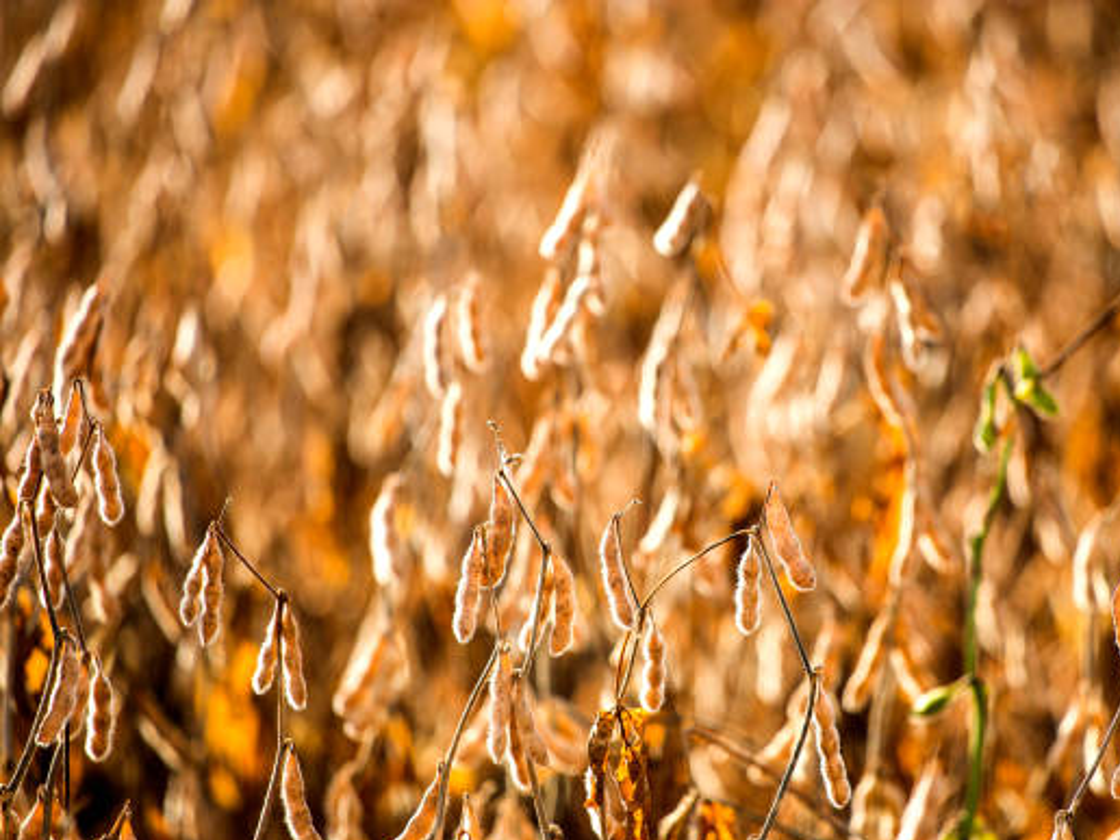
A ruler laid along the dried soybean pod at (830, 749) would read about 1.7 inches.
